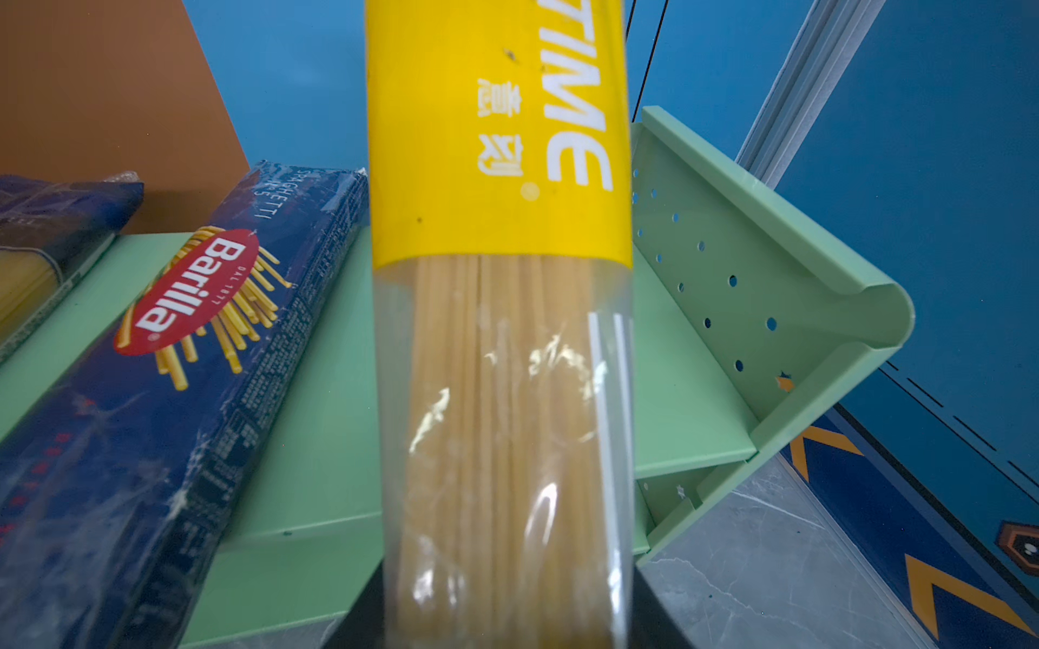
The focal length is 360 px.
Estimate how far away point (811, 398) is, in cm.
14.5
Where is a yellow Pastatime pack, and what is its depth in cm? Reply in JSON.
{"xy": [499, 145], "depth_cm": 7.1}
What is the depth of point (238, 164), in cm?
32.5
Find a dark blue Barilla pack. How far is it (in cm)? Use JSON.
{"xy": [131, 454], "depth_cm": 11.0}
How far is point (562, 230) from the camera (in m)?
0.070
